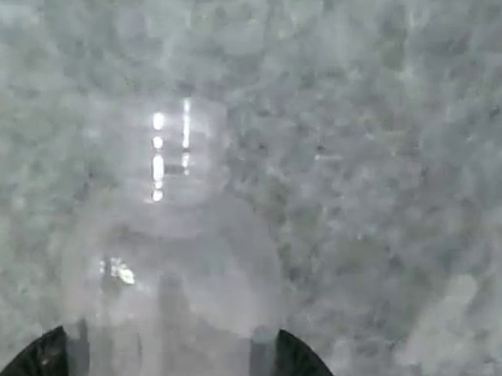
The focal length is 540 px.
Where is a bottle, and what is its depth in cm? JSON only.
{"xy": [172, 268], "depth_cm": 11.6}
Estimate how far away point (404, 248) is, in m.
0.127
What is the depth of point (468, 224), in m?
0.124
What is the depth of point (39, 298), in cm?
13.6
